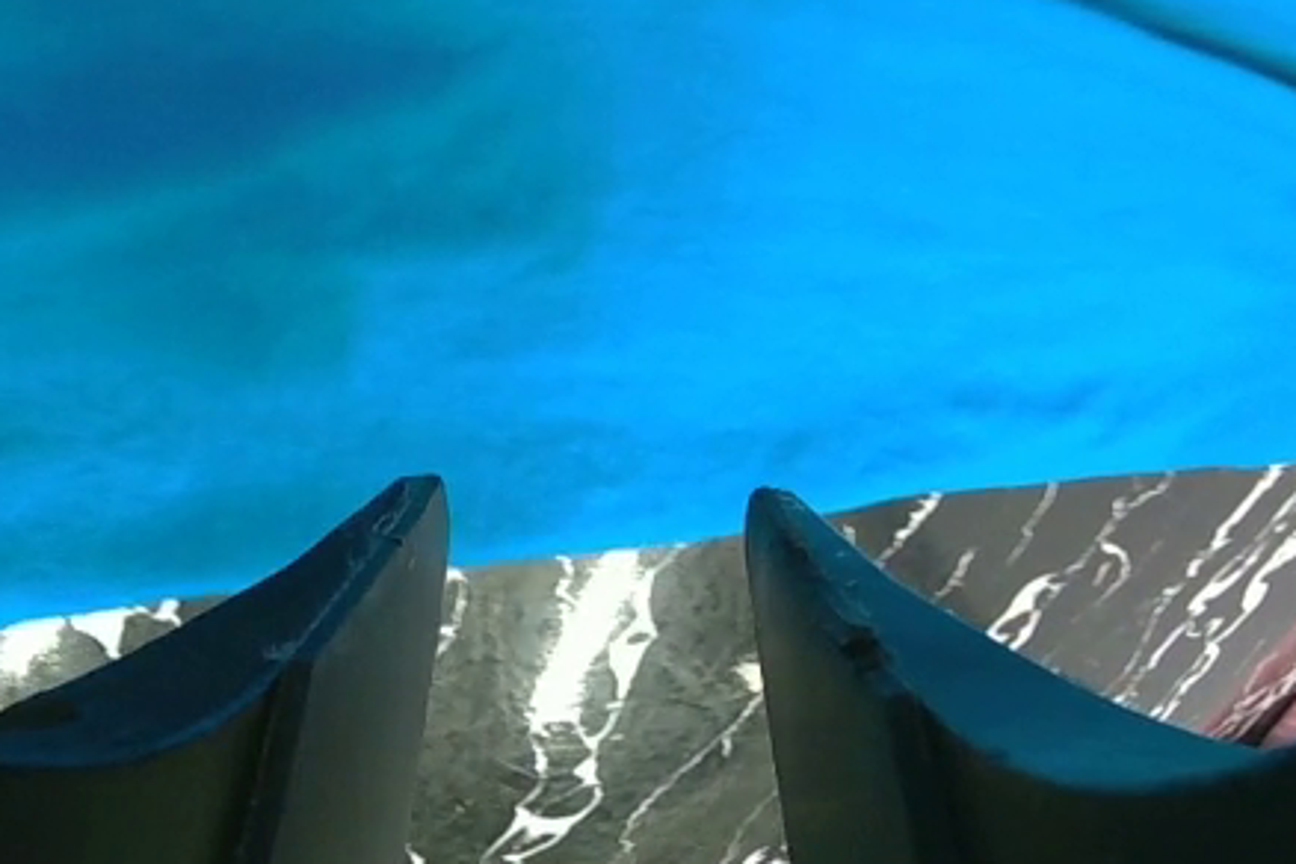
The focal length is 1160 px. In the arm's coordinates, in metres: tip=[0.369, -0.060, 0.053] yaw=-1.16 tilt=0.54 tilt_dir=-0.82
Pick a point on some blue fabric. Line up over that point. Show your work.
Blue fabric: pixel (628, 81)
Where the gripper would land: (487, 358)
Gap right in the picture: about 0.023 m
Gap up in the picture: about 0.040 m
Picture right, in the arm's axes = (cos(yaw), sin(yaw)) = (cos(-1.16), sin(-1.16)) = (0.399, -0.917)
Picture up, in the arm's axes = (-sin(yaw), cos(yaw)) = (0.917, 0.399)
Move = gap right * picture right + gap up * picture up = 0.023 * (0.399, -0.917) + 0.040 * (0.917, 0.399) = (0.046, -0.005) m
New position = tip + move = (0.369, -0.060) + (0.046, -0.005) = (0.415, -0.065) m
Distance to move = sqrt(0.046^2 + (-0.005)^2) = 0.046 m
Lined up before moving (within 0.02 m)? 0.046 >= 0.02, so no
